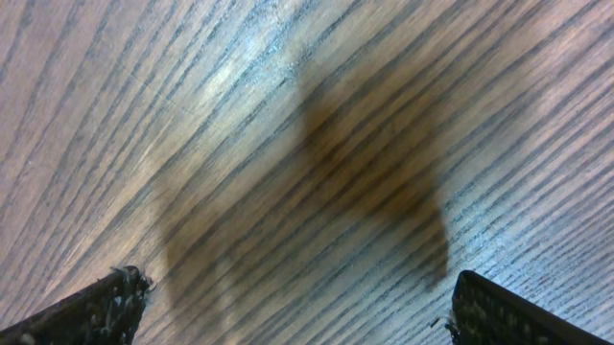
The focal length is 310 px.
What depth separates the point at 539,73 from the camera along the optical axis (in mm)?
84

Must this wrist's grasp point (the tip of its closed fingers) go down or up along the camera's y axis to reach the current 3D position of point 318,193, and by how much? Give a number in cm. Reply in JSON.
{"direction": "up", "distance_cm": 2.8}

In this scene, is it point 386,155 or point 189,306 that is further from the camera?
point 189,306

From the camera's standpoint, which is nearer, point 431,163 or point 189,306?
point 431,163

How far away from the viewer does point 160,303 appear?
119mm

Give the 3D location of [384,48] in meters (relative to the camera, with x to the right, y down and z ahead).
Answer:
(0.022, -0.034, 0.086)

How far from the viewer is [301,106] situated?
9.3cm

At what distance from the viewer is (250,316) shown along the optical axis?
0.380 ft

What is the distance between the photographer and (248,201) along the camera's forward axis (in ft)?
0.34

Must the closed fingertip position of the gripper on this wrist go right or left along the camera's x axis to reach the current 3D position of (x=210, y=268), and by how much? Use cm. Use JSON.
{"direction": "left", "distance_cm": 3.4}

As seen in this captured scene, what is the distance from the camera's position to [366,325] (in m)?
0.11

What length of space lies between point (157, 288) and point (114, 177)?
0.147ft

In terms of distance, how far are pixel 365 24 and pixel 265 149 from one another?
0.05m

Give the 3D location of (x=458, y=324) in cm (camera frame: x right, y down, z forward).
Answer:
(4.6, 4.6, 9.3)

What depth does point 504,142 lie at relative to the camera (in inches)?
3.54

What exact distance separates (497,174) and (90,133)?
0.13 m

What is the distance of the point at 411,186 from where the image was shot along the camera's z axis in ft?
0.32

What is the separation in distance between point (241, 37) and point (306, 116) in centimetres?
2.9

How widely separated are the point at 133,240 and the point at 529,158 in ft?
0.44

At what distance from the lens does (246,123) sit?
0.316 feet

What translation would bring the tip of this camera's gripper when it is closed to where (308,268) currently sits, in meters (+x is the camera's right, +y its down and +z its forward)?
(0.002, -0.001, 0.013)

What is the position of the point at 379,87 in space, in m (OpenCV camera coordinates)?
(0.022, -0.024, 0.089)

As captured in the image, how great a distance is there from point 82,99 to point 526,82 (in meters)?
0.13

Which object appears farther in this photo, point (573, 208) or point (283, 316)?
point (283, 316)

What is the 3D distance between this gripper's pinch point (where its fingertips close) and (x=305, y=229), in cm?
1.8
